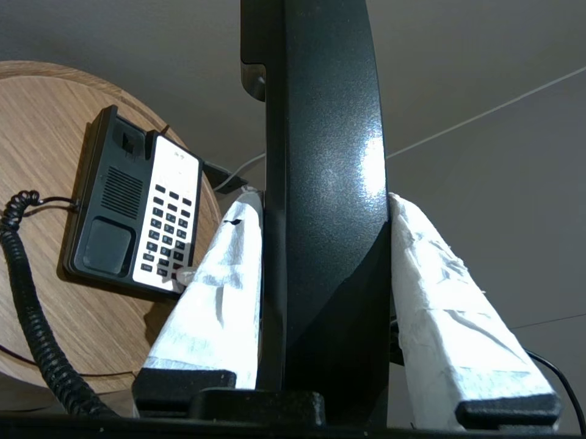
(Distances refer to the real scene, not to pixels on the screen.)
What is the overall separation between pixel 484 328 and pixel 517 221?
95.6 centimetres

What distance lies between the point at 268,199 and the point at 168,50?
0.601 m

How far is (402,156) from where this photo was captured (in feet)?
3.590

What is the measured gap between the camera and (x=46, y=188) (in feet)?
1.380

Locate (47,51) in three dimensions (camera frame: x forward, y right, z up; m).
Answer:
(0.563, -0.354, 0.242)

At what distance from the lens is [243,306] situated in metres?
0.075

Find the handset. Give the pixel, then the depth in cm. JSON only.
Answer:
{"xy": [325, 153], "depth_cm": 10.4}

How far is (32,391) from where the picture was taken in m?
0.354

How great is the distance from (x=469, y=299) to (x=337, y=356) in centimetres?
3.4

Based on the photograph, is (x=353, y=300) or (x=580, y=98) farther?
(x=580, y=98)

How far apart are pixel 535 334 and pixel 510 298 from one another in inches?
3.39

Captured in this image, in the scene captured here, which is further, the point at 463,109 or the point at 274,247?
the point at 463,109

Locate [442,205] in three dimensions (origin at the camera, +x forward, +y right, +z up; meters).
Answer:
(1.003, 0.376, 0.033)

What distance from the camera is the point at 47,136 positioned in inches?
17.52

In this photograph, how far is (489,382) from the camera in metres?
0.061

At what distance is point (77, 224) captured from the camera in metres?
0.409

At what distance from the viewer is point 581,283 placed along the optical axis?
0.806m
